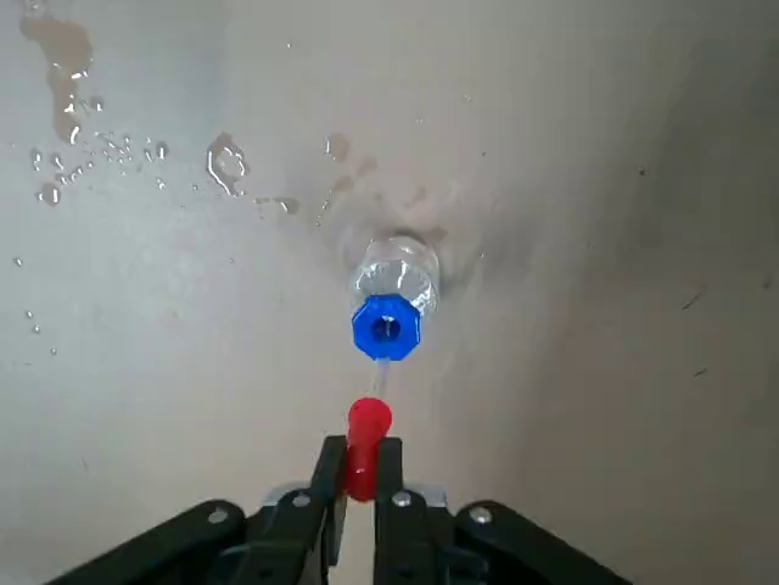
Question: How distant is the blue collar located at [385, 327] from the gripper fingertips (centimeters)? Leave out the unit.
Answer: 10.0

